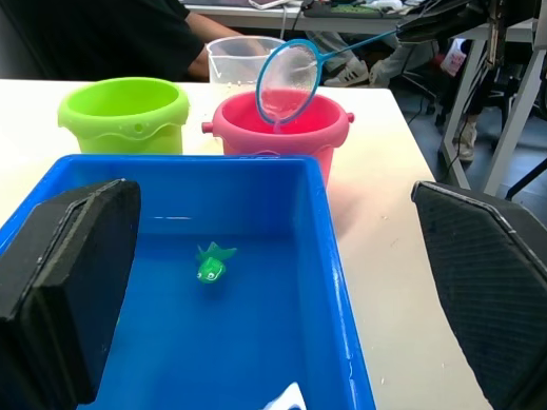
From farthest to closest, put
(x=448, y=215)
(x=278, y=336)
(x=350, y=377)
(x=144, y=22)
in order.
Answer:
(x=144, y=22), (x=278, y=336), (x=350, y=377), (x=448, y=215)

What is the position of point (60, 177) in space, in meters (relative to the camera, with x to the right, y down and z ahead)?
(-0.151, -0.019, 0.287)

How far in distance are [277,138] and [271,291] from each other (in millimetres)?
113

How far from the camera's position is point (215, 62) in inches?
18.63

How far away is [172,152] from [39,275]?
0.32 meters

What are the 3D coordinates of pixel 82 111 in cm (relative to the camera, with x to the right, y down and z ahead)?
(-17.8, -8.7, 38.0)

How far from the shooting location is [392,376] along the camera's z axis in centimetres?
24.0

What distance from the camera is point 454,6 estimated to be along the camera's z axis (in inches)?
14.29

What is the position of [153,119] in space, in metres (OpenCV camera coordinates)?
(-0.099, -0.070, 0.340)

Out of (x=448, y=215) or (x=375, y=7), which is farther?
(x=375, y=7)

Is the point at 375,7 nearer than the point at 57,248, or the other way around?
the point at 57,248

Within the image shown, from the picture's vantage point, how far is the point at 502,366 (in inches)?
2.70

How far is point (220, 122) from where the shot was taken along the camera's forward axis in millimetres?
331

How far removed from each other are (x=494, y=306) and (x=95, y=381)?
68mm

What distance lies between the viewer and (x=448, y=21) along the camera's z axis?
371mm

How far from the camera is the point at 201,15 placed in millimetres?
1126

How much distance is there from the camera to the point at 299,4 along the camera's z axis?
45.38 inches

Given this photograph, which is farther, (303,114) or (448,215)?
(303,114)

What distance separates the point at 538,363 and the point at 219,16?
1.19 meters

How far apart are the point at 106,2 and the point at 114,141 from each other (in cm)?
71.3

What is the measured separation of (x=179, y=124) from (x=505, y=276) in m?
0.33

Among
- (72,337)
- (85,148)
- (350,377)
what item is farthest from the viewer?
(85,148)

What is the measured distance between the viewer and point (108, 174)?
30.6 centimetres
